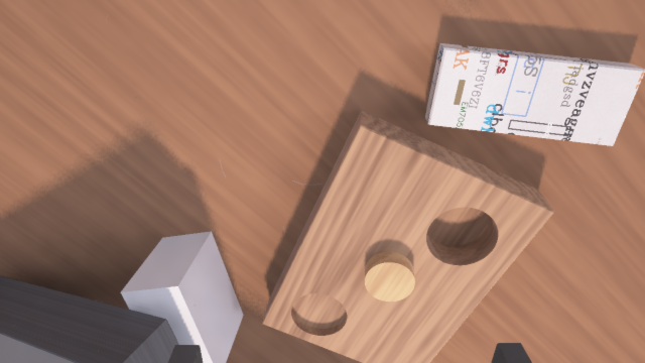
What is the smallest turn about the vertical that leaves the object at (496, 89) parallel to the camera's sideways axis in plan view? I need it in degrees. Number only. 5
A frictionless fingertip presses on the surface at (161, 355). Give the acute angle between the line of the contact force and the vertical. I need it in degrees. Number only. 69
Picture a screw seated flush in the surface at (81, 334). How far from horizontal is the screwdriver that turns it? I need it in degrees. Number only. 0
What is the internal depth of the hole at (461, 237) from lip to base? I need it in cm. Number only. 1.7
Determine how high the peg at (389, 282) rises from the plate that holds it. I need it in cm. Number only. 0.8
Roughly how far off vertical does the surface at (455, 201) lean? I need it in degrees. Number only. 90
